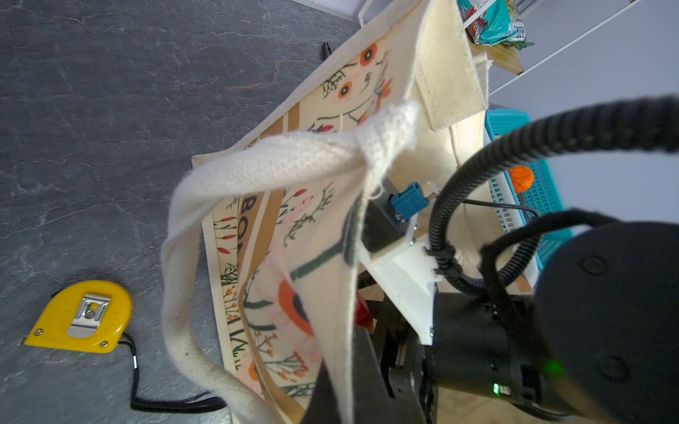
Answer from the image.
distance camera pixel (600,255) That's 8 cm.
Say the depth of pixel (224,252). 29 cm or so.
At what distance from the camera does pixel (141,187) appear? Looks like 27 cm.
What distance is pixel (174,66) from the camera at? Looks like 32 cm.
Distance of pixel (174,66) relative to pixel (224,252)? It's about 24 cm.
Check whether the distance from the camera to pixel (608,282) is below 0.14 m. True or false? True
